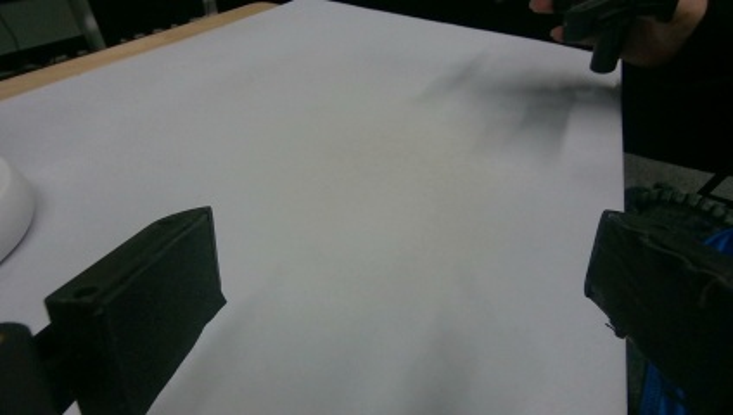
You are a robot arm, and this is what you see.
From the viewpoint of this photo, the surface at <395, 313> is 7.4 inches away.
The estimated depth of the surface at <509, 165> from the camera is 11.6 inches.
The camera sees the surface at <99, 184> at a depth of 9.8 inches.
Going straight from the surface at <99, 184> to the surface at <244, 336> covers 6.4 inches.
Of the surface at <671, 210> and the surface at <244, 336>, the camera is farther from the surface at <671, 210>.
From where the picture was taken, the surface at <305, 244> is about 8.6 inches away.
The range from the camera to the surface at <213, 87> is 14.5 inches.
